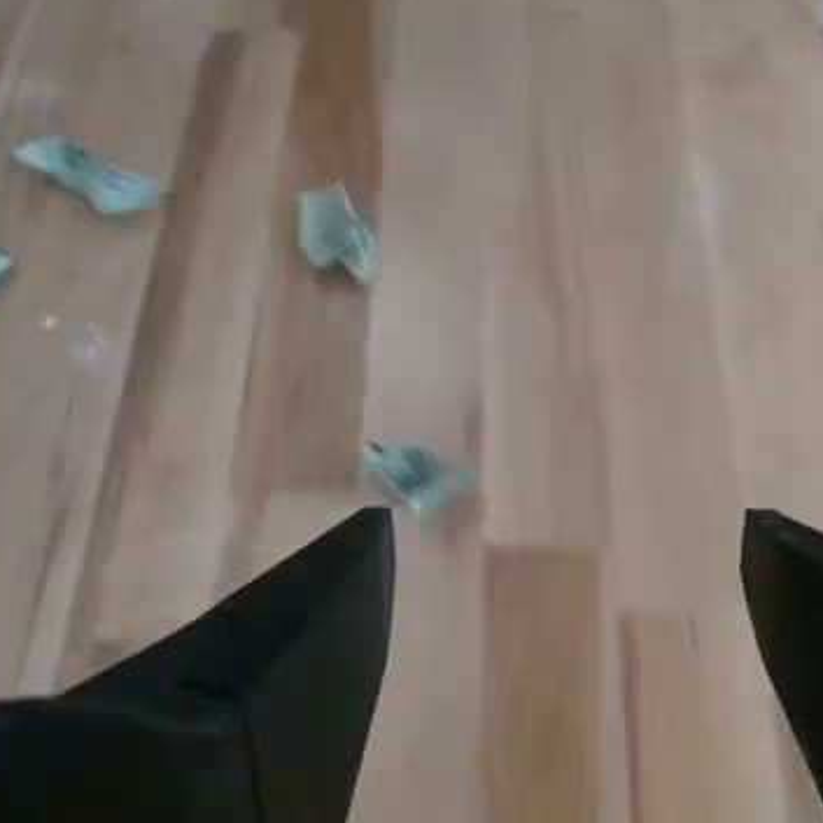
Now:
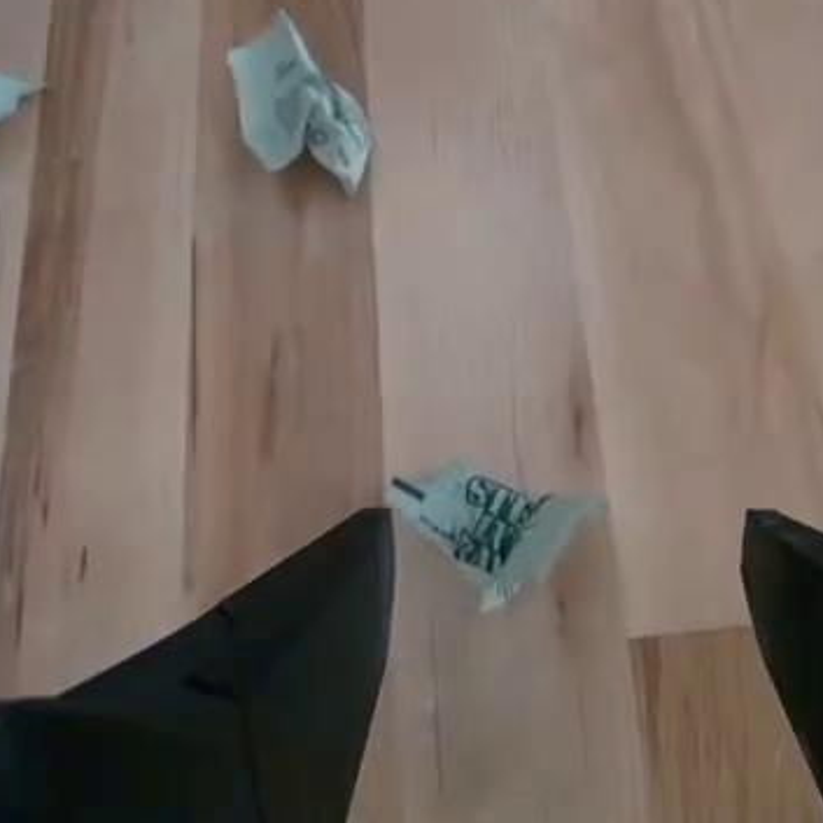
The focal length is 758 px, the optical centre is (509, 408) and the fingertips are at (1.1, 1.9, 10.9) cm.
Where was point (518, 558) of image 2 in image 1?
[429, 492]
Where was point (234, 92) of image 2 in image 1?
[298, 217]
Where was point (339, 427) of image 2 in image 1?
[337, 412]
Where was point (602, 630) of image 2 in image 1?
[472, 538]
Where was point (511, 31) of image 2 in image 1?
[469, 213]
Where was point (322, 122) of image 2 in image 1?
[352, 246]
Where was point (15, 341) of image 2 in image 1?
[134, 338]
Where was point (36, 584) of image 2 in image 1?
[134, 480]
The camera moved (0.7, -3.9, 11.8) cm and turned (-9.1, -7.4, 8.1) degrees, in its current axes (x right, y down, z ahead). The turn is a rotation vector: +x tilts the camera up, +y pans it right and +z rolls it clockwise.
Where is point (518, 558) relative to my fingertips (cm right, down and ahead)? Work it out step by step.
In image 1: (429, 492)
Lens distortion: small
Corrected for the turn = (429, 492) rotated by (9.1, 7.4, -8.1) degrees = (531, 375)
Parallax in y = 375 - 558 = -183 px
Pixels from centre = 375 - 408 = -33 px
Depth = (focal length × move down - pixels from centre × move ahead) / parallax = (758 × (-3.9) - (-33) × 11.8) / (-183) = (-2956.2 - (-389.4)) / (-183) = -2566.8 / (-183) = 14.0 cm
Right of the camera = (x - centre x) × depth / focal length = (518 - 509) × 14.0 / 758 = 0.2 cm
Down from the camera = (y - centre y) × depth / focal length = (558 - 408) × 14.0 / 758 = 2.8 cm
Offset = (right, down, depth) - fingertips = (0.2, 2.8, 14.0) - (1.1, 1.9, 10.9) = (-0.9, 0.9, 3.1) cm
Between the fingers? no
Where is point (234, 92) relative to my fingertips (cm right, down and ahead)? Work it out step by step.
In image 1: (298, 217)
Lens distortion: small
Corrected for the turn = (298, 217) rotated by (9.1, 7.4, -8.1) degrees = (359, 117)
Parallax in x = 359 - 234 = 125 px
Pixels from centre = 359 - 509 = -150 px
Depth = (focal length × move right - pixels from centre × move ahead) / parallax = (758 × 0.7 - (-150) × 11.8) / 125 = (530.6 - (-1770)) / 125 = 2300.6 / 125 = 18.4 cm
Right of the camera ≈ -6.8 cm
Down from the camera ≈ -7.8 cm
Offset = (right, down, depth) - fingertips = (-6.8, -7.8, 18.4) - (1.1, 1.9, 10.9) = (-7.9, -9.7, 7.5) cm
Between the fingers? no
